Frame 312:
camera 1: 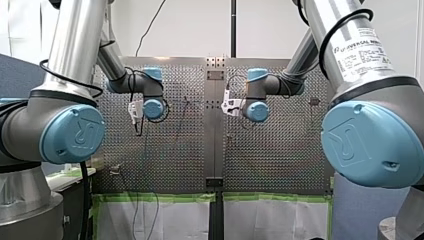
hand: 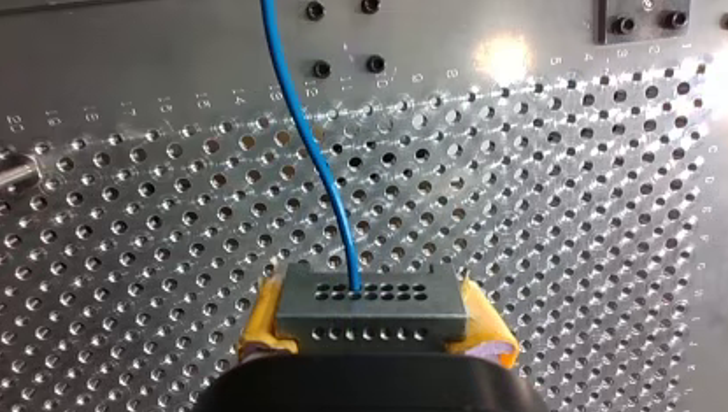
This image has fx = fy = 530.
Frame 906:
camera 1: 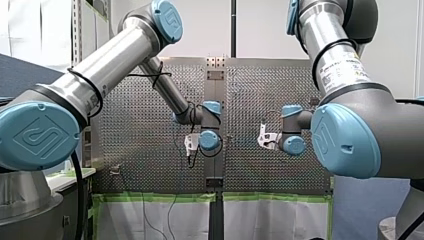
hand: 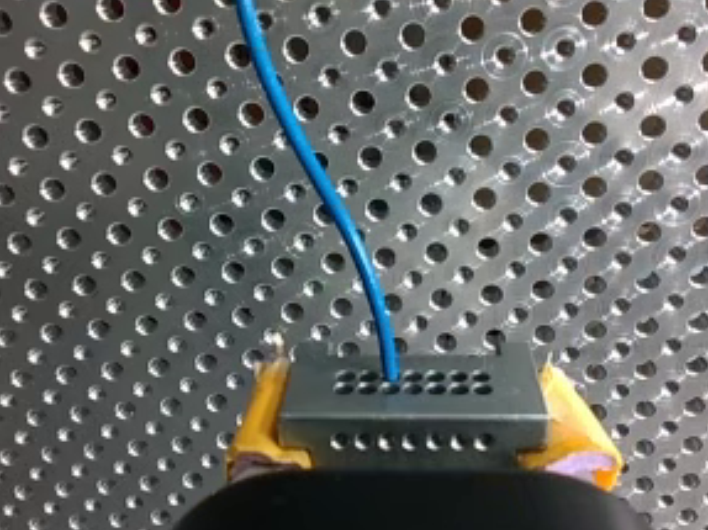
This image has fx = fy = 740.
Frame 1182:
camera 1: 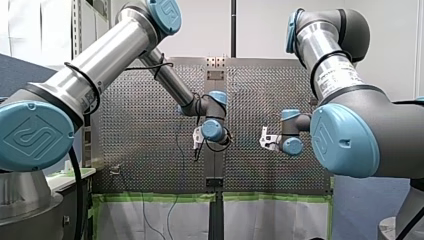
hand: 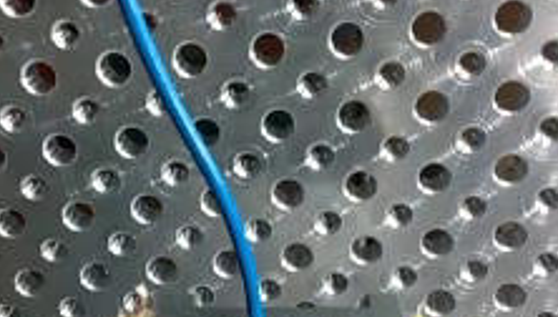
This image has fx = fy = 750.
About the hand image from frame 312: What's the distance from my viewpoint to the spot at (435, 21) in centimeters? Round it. 29cm.
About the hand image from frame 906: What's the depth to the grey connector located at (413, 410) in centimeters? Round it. 11cm.
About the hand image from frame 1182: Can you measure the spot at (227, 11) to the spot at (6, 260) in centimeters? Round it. 10cm.
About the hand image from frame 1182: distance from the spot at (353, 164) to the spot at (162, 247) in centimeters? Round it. 6cm.
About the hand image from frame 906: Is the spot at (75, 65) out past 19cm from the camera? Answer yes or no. Yes.
